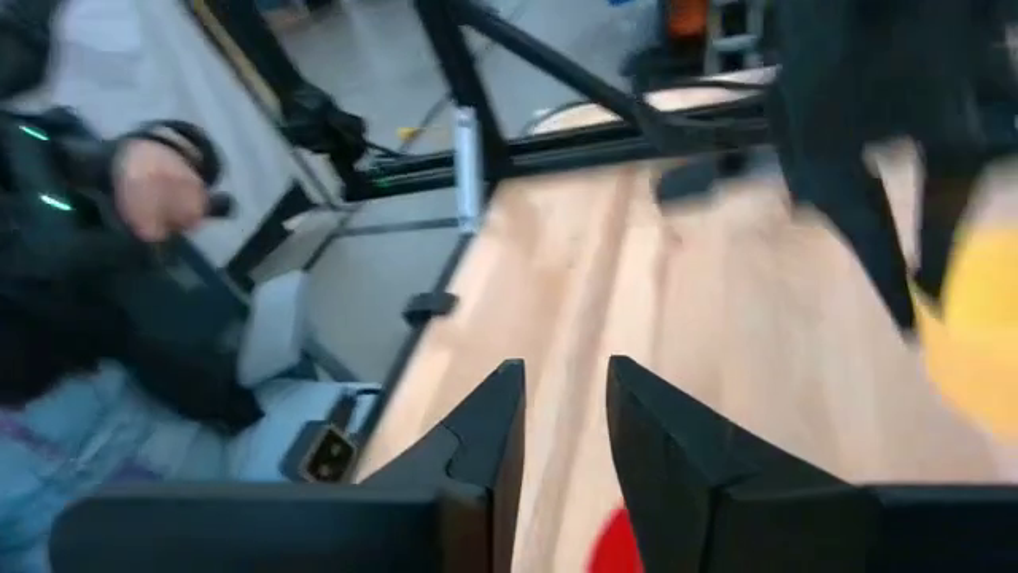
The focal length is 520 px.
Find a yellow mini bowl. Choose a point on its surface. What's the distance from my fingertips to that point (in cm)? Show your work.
Where the fingertips would meet: pixel (561, 377), depth: about 10.9 cm
Yellow mini bowl: pixel (966, 333), depth: about 19.4 cm
Ahead = object depth - fingertip depth = 19.4 - 10.9 = 8.5 cm
Right of the fingertips: about 16.3 cm
Down from the fingertips: about -0.2 cm
Total distance = sqrt(ahead^2 + right^2 + down^2) = sqrt(8.5^2 + 16.3^2 + (-0.2)^2) = 18.4 cm
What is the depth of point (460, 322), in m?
0.511
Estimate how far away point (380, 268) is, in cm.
232.2
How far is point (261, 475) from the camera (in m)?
0.702
